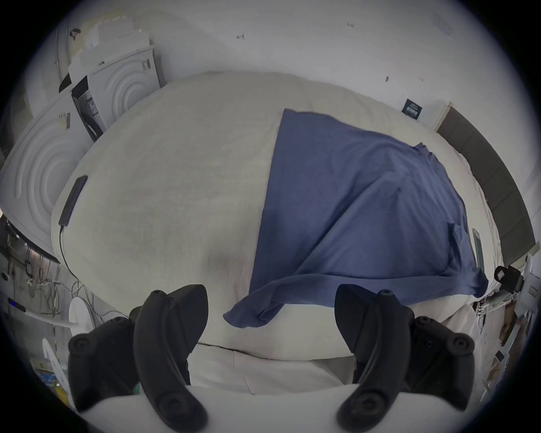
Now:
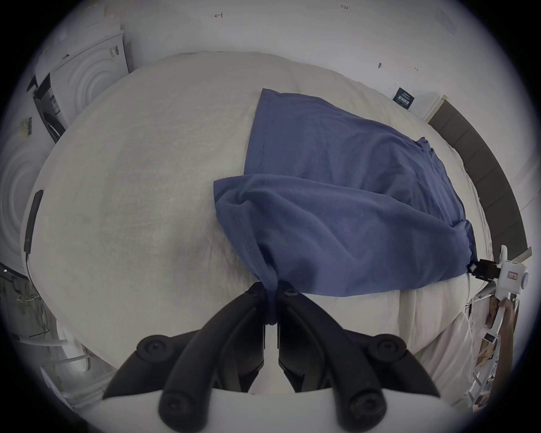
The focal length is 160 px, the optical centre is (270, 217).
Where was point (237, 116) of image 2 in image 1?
[266, 130]
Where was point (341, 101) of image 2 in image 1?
[347, 116]
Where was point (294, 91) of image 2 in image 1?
[308, 110]
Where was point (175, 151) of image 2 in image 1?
[223, 152]
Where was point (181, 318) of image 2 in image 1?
[226, 256]
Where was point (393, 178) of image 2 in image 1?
[385, 174]
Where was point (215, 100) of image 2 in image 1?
[248, 117]
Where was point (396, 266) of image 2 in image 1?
[387, 238]
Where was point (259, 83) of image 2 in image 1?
[281, 103]
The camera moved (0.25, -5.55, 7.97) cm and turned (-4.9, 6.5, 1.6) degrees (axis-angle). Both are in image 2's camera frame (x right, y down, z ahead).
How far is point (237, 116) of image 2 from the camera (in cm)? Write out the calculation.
Same point in image 1: (266, 130)
Lens distortion: too large to triangulate
Estimated depth ≈ 22.0 cm
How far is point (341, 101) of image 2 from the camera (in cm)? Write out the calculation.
Same point in image 1: (347, 116)
Lens distortion: too large to triangulate
Estimated depth ≈ 32.2 cm
